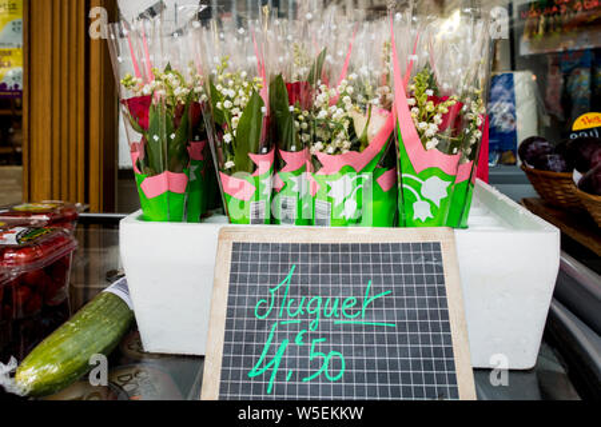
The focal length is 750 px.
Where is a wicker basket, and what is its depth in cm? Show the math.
Pixel: (554, 188)
Endpoints: (522, 167), (582, 207)
Size in the image = sqrt((582 - 522)**2 + (207 - 167)**2) = 72 px
True size ~ 14.0 cm
Depth = focal length * true size / size in the image = 750 * 14.0 / 72 = 145.8 cm
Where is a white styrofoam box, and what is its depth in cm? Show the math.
Pixel: (485, 271)
Endpoints: (128, 279), (553, 279)
Size in the image = 553 - 128 = 425 px
True size ~ 44.6 cm
Depth = focal length * true size / size in the image = 750 * 44.6 / 425 = 78.7 cm
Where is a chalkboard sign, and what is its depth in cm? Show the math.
Pixel: (338, 316)
Endpoints: (213, 316), (464, 319)
Size in the image = sqrt((464 - 213)**2 + (319 - 316)**2) = 251 px
True size ~ 24.2 cm
Depth = focal length * true size / size in the image = 750 * 24.2 / 251 = 72.3 cm
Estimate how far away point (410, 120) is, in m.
0.785
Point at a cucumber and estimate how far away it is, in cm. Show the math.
Pixel: (75, 347)
Endpoints: (23, 390), (126, 304)
Size in the image = sqrt((126 - 23)**2 + (390 - 304)**2) = 134 px
True size ~ 13.6 cm
Depth = focal length * true size / size in the image = 750 * 13.6 / 134 = 76.1 cm
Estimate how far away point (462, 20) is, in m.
0.822
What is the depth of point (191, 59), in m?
0.861
